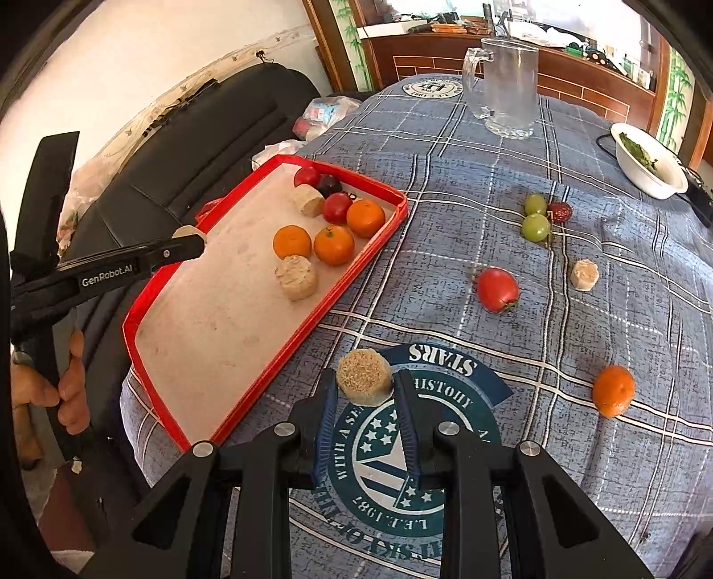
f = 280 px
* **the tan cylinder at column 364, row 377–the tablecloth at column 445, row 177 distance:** 10 in
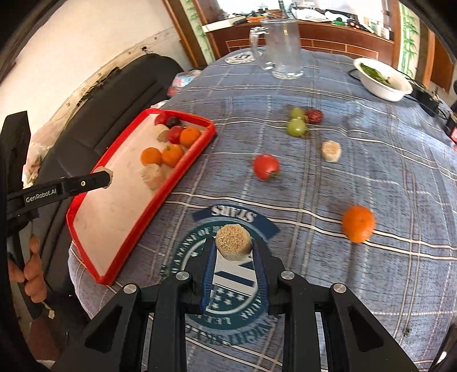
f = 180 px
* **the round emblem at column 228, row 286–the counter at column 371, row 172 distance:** 9 in
